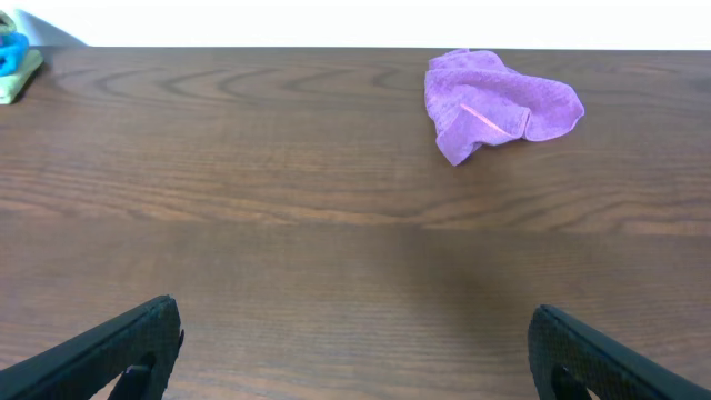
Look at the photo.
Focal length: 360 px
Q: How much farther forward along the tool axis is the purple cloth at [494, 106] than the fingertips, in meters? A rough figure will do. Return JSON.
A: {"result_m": 0.41}
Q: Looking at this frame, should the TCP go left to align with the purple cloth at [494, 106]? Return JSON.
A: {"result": false}
